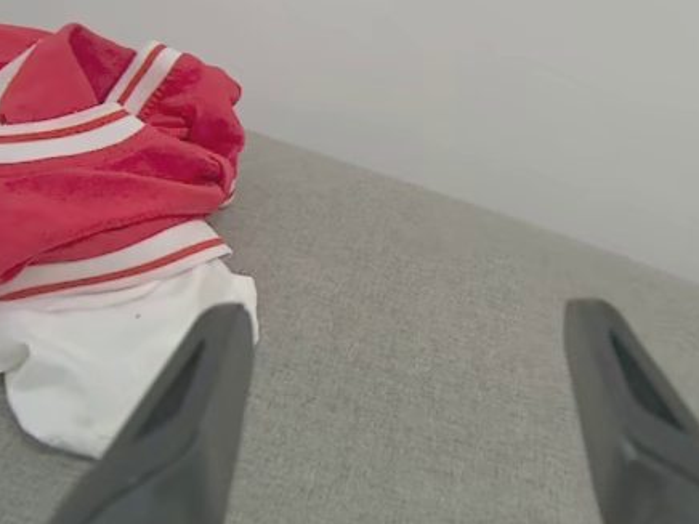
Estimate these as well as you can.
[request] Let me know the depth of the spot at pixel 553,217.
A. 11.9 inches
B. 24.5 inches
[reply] B
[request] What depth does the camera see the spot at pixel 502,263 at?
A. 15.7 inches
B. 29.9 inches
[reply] A
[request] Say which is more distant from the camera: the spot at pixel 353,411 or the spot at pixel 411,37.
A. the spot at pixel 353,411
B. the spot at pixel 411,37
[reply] B
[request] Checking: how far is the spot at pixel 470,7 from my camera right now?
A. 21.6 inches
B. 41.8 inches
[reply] A
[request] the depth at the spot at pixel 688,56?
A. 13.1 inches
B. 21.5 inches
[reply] B
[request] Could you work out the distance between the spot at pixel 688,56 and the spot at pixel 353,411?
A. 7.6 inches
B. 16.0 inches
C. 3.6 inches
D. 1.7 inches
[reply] B
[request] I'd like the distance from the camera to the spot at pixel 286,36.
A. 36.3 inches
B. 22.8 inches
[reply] B
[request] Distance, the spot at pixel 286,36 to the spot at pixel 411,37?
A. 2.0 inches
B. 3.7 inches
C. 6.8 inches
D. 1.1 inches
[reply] B
